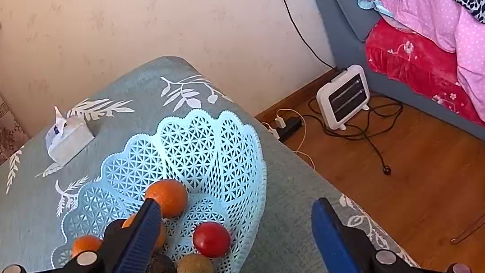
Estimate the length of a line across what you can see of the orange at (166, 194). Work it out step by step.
Physical size ~ 3.5 cm
Edge pixels: (155, 182), (183, 211)
Size in pixels = sqrt((183 - 155)**2 + (211 - 182)**2) = 40 px
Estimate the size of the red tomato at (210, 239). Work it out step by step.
Physical size ~ 2.7 cm
Edge pixels: (192, 239), (230, 239)
Size in pixels = 230 - 192 = 38 px
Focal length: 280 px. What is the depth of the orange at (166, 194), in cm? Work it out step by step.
Distance = focal length * physical size / size in pixels = 280 * 3.5 / 40 = 24.5 cm
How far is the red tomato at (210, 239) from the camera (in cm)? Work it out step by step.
Distance = focal length * physical size / size in pixels = 280 * 2.7 / 38 = 19.9 cm
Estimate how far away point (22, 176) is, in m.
0.511
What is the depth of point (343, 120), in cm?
131.4
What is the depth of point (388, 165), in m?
1.028
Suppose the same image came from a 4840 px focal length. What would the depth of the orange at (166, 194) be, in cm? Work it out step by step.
Distance = focal length * physical size / size in pixels = 4840 * 3.5 / 40 = 423.5 cm
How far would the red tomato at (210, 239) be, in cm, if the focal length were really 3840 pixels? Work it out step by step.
Distance = focal length * physical size / size in pixels = 3840 * 2.7 / 38 = 272.8 cm
